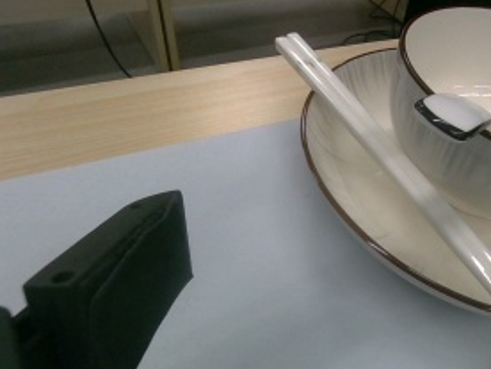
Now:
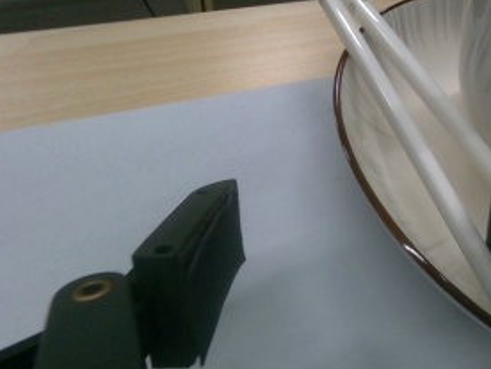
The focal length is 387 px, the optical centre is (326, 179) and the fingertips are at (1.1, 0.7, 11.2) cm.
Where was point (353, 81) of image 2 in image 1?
[314, 120]
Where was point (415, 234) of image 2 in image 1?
[370, 229]
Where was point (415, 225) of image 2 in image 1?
[368, 222]
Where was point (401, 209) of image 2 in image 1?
[356, 212]
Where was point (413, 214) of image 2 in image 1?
[367, 219]
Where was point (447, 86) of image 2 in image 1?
[384, 123]
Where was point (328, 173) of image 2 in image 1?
[298, 192]
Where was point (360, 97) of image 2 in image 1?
[320, 132]
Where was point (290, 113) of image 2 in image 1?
[260, 150]
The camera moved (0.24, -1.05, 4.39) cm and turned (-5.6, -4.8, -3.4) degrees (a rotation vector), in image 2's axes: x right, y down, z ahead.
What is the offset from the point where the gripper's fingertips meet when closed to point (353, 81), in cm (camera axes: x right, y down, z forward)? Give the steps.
Same point in image 1: (314, 120)
Lens distortion: small
Corrected for the turn = (314, 120) rotated by (5.6, 4.8, 3.4) degrees = (351, 81)
Disparity in x = 351 - 353 = -2 px, too small to triangulate
Estimated depth ≈ 13.1 cm
Right of the camera = (x - centre x) · depth / focal length = (353 - 326) · 13.1 / 387 = 0.9 cm
Down from the camera = (y - centre y) · depth / focal length = (81 - 179) · 13.1 / 387 = -3.3 cm
Offset = (right, down, depth) - fingertips = (0.9, -3.3, 13.1) - (1.1, 0.7, 11.2) = (-0.2, -4.0, 1.9) cm
Would closing now pinch that exact spot? no
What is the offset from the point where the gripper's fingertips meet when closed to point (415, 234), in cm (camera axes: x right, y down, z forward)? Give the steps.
Same point in image 1: (370, 229)
Lens distortion: small
Corrected for the turn = (370, 229) rotated by (5.6, 4.8, 3.4) degrees = (401, 195)
Disparity in y = 195 - 234 = -39 px
Pixels from centre = 195 - 179 = 16 px
Depth = (focal length · move down - pixels from centre · move ahead) / disparity = (387 · (-1.05) - 16 · 4.39) / (-39) = (-406.35 - 70.24) / (-39) = -476.59 / (-39) = 12.2 cm
Right of the camera = (x - centre x) · depth / focal length = (415 - 326) · 12.2 / 387 = 2.8 cm
Down from the camera = (y - centre y) · depth / focal length = (234 - 179) · 12.2 / 387 = 1.7 cm
Offset = (right, down, depth) - fingertips = (2.8, 1.7, 12.2) - (1.1, 0.7, 11.2) = (1.7, 1.0, 1.0) cm
Would closing now pinch that exact spot? maybe
